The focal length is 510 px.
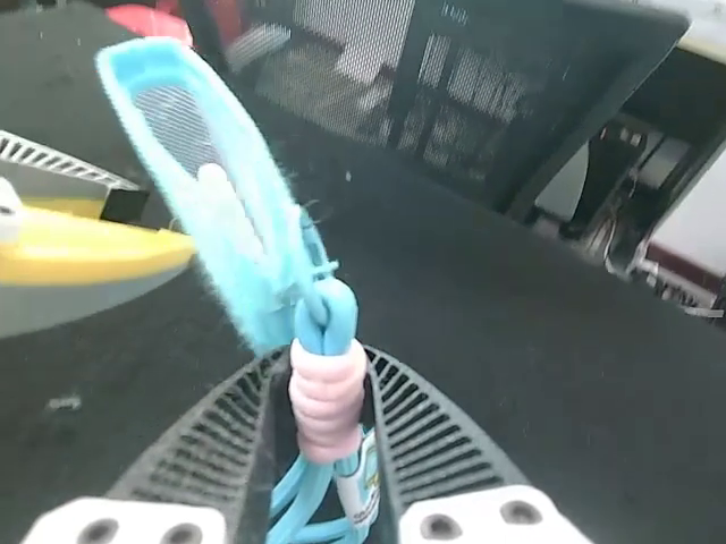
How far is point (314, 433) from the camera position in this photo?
0.121 metres

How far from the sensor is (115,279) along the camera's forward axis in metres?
0.141

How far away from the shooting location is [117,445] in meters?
0.274

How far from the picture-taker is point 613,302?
42.2 centimetres

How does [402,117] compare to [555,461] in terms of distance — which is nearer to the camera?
[555,461]

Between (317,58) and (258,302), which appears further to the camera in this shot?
(317,58)

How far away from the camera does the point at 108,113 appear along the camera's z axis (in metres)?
0.478

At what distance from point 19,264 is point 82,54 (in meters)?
0.522

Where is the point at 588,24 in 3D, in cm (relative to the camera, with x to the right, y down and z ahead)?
(16.9, -17.7, 37.7)

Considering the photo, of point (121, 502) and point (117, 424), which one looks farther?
point (117, 424)

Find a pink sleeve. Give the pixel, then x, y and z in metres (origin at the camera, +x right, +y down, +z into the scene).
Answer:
(328,399), at (-0.006, 0.030, 0.115)

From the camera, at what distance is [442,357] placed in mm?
354

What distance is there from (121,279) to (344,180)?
1.133 feet

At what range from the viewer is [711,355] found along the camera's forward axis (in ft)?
1.312

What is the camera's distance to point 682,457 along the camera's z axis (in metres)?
0.333

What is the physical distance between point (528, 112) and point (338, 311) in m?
0.401

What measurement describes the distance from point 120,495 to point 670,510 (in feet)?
1.112

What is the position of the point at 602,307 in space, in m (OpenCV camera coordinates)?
(0.198, 0.034, 0.415)
